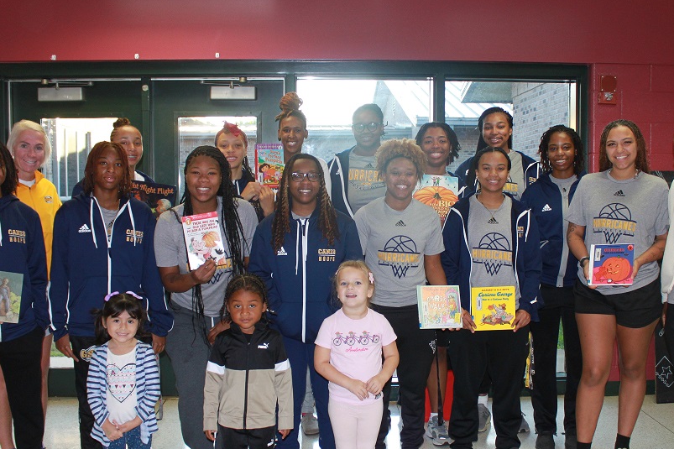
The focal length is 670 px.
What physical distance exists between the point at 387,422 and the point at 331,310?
0.75 m

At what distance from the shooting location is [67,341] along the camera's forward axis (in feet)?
10.7

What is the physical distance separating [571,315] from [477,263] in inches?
30.6

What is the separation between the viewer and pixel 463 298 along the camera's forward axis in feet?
11.4

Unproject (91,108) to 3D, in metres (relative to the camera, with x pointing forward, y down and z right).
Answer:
(5.23, -0.86, -1.84)

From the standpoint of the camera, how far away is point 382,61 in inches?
198

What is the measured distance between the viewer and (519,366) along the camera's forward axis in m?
3.46

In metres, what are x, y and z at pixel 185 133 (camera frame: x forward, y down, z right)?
(5.23, -0.69, -1.14)

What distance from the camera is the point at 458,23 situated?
499 centimetres

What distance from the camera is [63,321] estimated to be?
3.28 metres

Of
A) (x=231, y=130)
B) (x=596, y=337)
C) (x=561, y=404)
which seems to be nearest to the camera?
(x=596, y=337)

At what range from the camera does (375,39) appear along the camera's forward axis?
4.98 meters

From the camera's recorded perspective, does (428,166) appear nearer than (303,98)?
Yes

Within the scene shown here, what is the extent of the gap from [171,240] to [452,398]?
1.76 meters

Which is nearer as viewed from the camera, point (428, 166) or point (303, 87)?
point (428, 166)

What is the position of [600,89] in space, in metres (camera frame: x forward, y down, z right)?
(5.01, -1.02, 1.99)

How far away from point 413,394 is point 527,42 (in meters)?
2.93

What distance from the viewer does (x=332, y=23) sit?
4986 mm

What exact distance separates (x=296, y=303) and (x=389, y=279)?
497 millimetres

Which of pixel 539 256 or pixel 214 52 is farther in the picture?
pixel 214 52

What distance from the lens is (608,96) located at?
5009mm

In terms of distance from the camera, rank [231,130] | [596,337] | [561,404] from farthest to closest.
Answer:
[561,404], [231,130], [596,337]

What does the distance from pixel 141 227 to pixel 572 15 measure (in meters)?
3.56
